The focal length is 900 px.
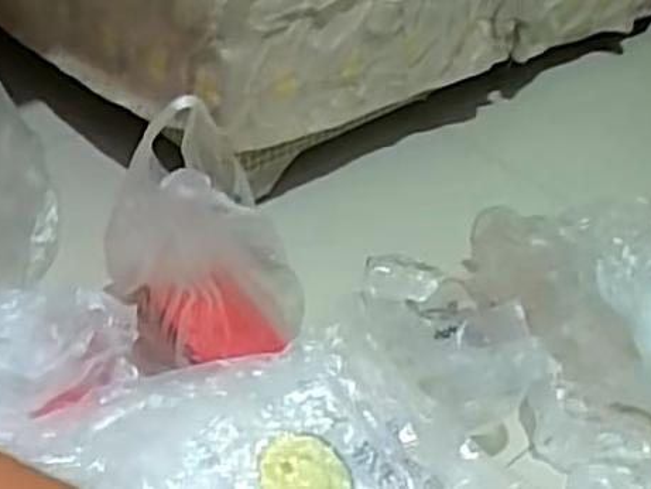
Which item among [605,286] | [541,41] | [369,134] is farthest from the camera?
[541,41]

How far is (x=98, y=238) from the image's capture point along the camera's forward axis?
1.130 metres

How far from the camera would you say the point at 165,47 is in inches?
44.28

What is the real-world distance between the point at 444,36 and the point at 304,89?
235 millimetres

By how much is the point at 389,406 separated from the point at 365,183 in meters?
0.560

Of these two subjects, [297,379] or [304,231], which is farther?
[304,231]

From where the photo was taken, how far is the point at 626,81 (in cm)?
149.7

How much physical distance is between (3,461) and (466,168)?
1196mm

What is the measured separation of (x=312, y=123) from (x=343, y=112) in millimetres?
61

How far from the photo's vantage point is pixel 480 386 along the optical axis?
3.060ft

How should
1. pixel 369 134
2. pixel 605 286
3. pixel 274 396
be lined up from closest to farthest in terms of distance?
pixel 274 396 < pixel 605 286 < pixel 369 134

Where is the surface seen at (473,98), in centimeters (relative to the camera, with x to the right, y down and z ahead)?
(24.1, -23.7, 145.8)

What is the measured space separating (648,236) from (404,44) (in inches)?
16.69

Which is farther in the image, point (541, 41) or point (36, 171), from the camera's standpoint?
point (541, 41)

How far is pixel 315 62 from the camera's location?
112.8cm

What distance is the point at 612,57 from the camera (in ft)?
5.123

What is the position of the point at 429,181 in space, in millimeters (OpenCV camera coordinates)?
(162, -97, 1388)

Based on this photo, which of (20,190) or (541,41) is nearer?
(20,190)

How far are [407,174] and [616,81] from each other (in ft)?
1.356

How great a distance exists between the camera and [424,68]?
128.1 centimetres

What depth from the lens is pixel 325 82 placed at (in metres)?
1.166

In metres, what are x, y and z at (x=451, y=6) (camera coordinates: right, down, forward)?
(0.171, -0.324, 1.223)

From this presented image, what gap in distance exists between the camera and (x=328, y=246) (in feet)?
4.274
